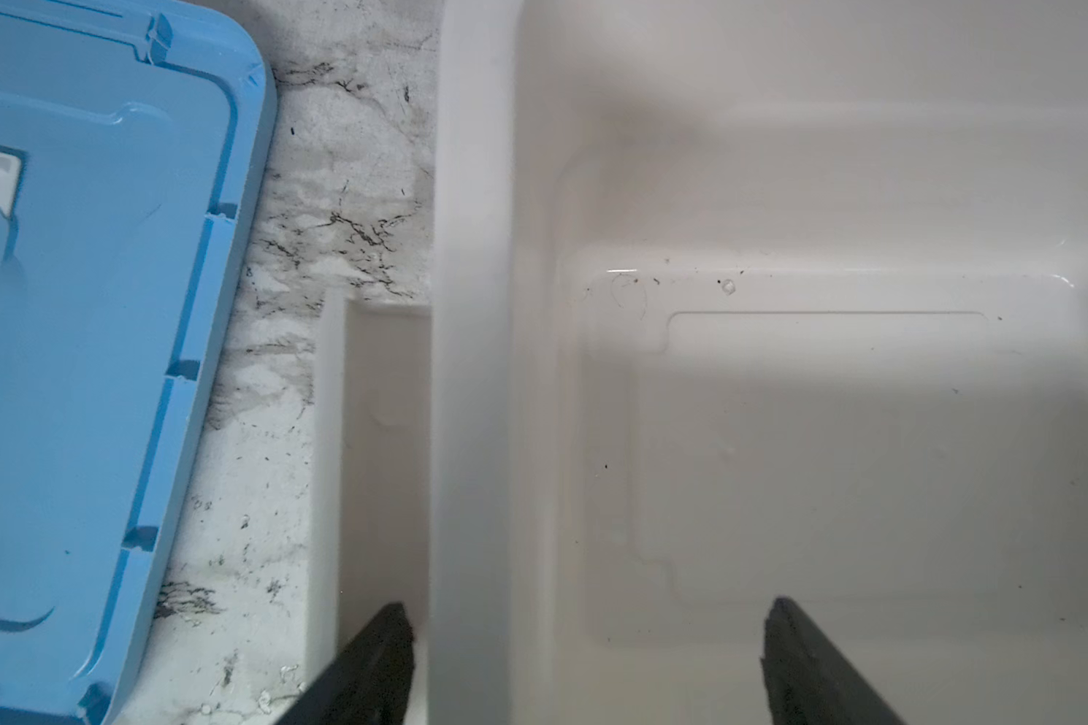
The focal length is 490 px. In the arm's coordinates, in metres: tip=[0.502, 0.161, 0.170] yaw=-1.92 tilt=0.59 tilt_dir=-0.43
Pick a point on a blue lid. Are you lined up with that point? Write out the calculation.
Blue lid: at (52, 313)
Going straight down, the gripper lands at: (558, 505)
Gap right in the picture ≈ -0.241 m
Gap up in the picture ≈ 0.086 m
Picture right, in the arm's axes = (cos(yaw), sin(yaw)) = (cos(-1.92), sin(-1.92)) = (-0.342, -0.940)
Picture up, in the arm's axes = (-sin(yaw), cos(yaw)) = (0.940, -0.342)
Move = gap right × picture right + gap up × picture up = -0.241 × (-0.342, -0.940) + 0.086 × (0.940, -0.342) = (0.163, 0.197) m
New position = tip + move = (0.502, 0.161) + (0.163, 0.197) = (0.665, 0.358) m
Distance to move = √(0.163² + 0.197²) = 0.256 m
Lined up (within 0.02 m)? 0.256 ≥ 0.02, so no
